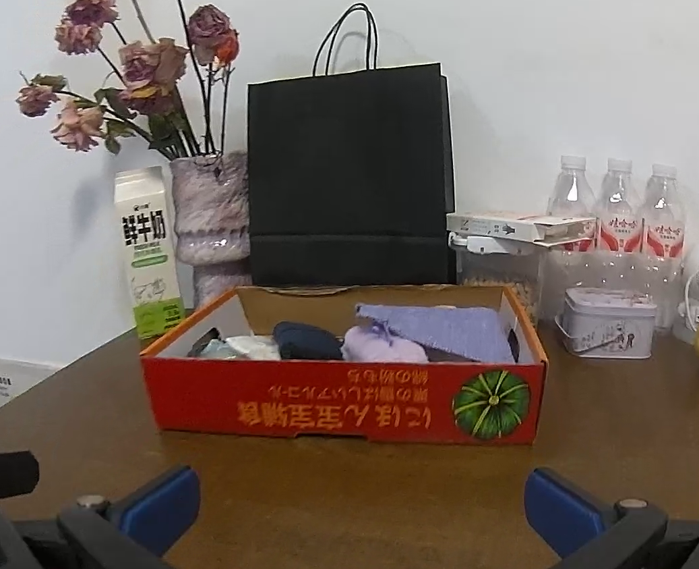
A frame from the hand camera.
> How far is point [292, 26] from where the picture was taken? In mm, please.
668
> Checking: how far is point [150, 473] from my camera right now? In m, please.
0.348
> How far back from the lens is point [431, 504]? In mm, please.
299
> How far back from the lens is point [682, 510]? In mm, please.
257
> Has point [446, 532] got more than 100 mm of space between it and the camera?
yep
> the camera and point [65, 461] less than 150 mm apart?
nope
